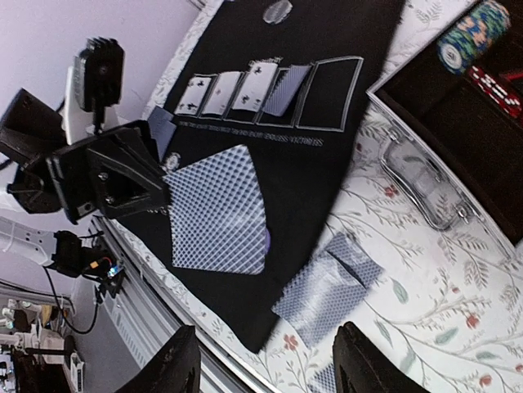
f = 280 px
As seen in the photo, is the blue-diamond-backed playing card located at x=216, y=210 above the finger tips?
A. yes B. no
A. yes
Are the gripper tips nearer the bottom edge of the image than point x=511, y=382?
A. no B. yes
A. no
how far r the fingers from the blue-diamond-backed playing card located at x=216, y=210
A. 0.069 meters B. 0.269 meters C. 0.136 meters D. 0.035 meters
A. 0.069 meters
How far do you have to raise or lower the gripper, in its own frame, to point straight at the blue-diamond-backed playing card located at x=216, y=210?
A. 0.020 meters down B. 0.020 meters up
B. 0.020 meters up
